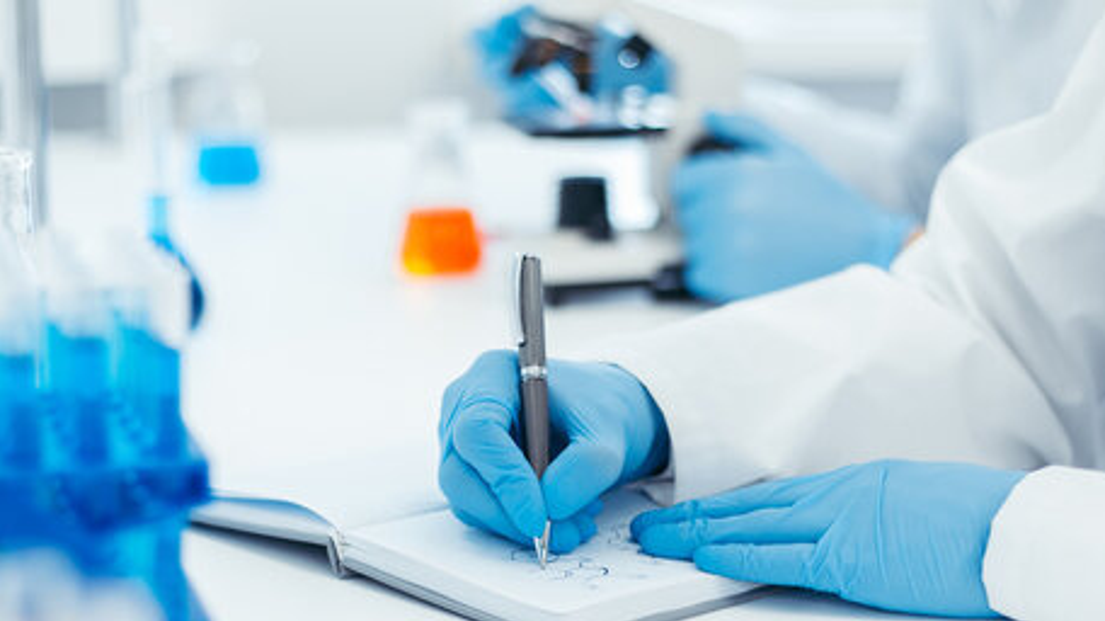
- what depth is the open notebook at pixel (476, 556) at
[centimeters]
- 104.1 centimeters
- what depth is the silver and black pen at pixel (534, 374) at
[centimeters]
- 105.9 centimeters
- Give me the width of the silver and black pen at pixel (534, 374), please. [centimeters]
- 1.2 centimeters
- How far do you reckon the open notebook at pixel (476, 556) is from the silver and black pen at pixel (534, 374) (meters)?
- 0.085 meters
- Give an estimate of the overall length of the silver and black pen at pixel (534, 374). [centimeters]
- 13.9 centimeters
